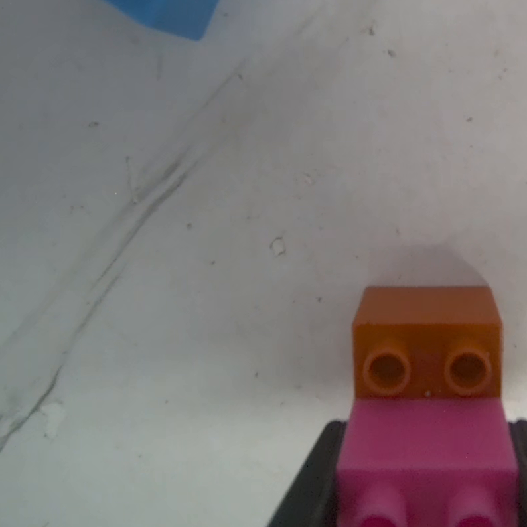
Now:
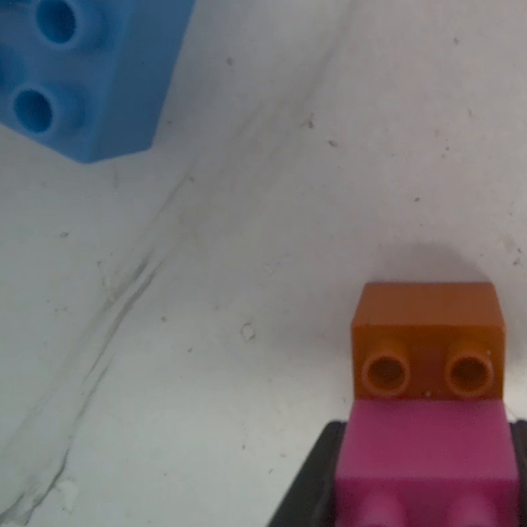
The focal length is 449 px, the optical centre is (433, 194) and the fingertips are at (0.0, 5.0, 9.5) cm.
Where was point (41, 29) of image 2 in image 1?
out of view
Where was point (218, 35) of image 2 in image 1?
out of view
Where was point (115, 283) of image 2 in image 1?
[141, 182]
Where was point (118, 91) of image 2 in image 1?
out of view
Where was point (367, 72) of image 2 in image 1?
out of view
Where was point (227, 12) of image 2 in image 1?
out of view
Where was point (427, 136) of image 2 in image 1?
[486, 55]
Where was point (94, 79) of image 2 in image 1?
out of view
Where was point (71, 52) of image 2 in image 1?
out of view
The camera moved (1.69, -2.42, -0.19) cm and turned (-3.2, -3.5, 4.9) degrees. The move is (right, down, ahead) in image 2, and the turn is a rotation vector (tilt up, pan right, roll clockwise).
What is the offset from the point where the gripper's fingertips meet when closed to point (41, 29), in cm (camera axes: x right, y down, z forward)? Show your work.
Match in image 1: out of view, so can't triangulate
Depth ≈ 7.6 cm
Right of the camera ≈ -6.7 cm
Down from the camera ≈ -2.6 cm
From the fingertips = (right, down, depth) − fingertips = (-6.7, -2.6, 7.6) − (0.0, 5.0, 9.5) = (-6.7, -7.6, -1.9) cm
If I closed now, would that point be between the fingertips? no
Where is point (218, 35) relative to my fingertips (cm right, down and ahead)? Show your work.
Match in image 1: out of view, so can't triangulate
Depth ≈ 9.8 cm
Right of the camera ≈ -4.7 cm
Down from the camera ≈ -3.3 cm
From the fingertips = (right, down, depth) − fingertips = (-4.7, -3.3, 9.8) − (0.0, 5.0, 9.5) = (-4.7, -8.3, 0.3) cm
If I closed now, would that point be between the fingertips? no
